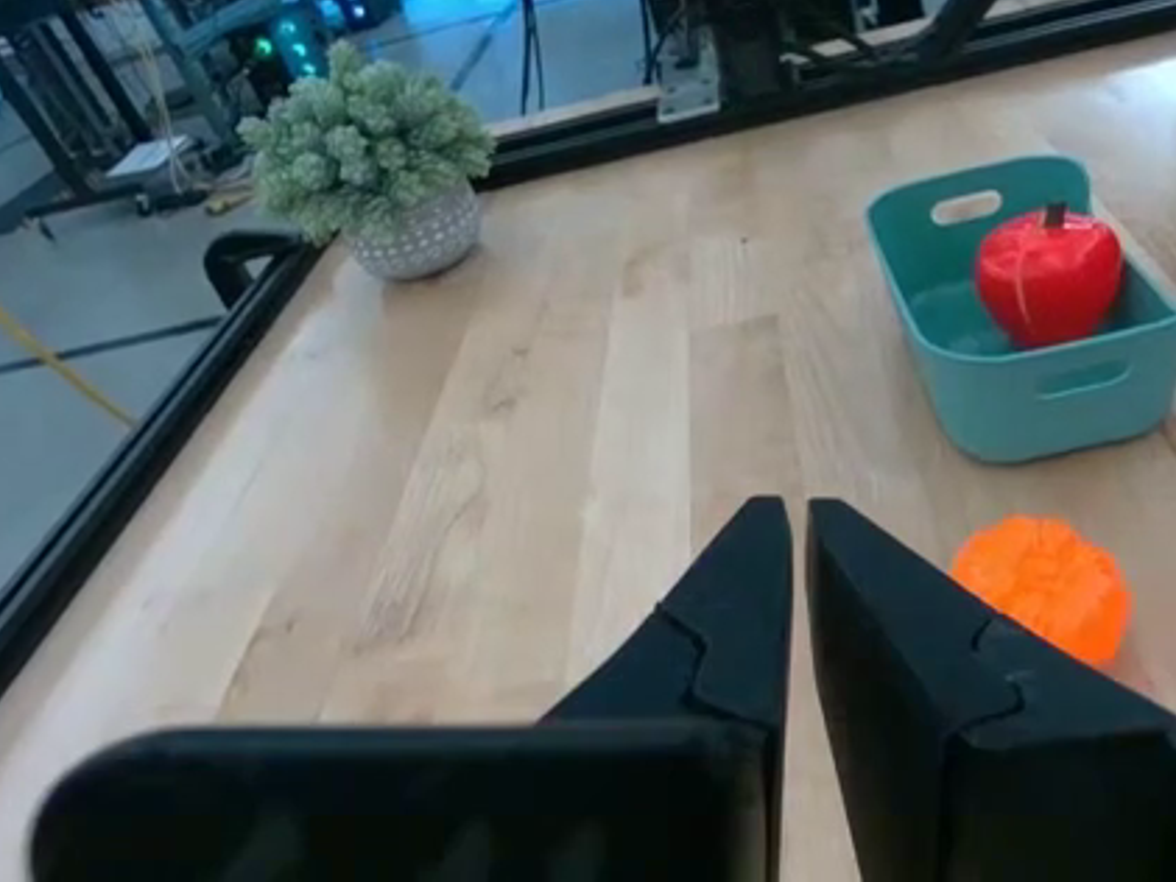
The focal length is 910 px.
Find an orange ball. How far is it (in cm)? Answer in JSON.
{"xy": [1043, 576], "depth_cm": 26.2}
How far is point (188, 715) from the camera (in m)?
0.345
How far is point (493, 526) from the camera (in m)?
0.397
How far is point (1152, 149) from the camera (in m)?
0.532
